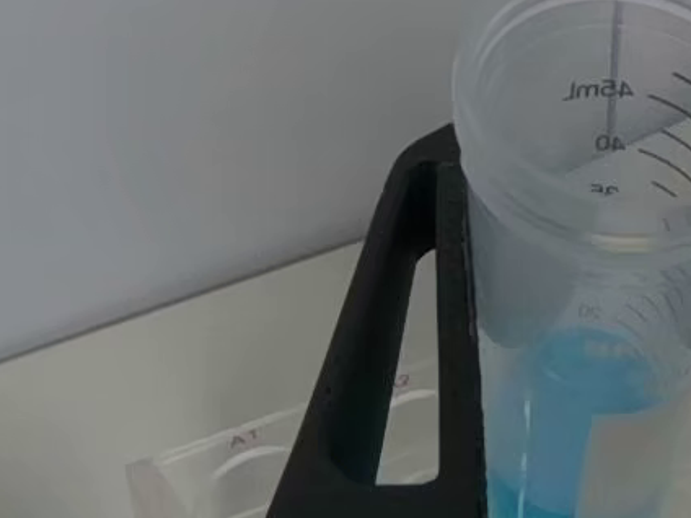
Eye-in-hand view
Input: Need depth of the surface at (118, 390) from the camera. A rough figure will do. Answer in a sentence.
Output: It's about 36 centimeters away.
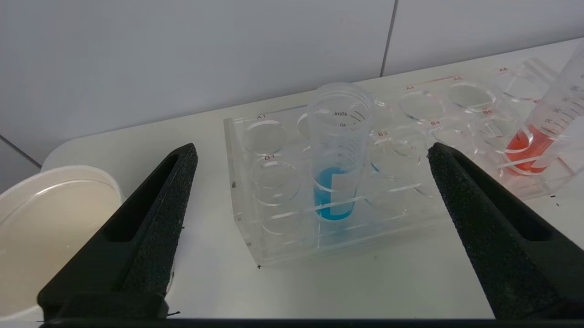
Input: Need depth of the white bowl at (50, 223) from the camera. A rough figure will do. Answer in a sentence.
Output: It's about 18 centimeters away.
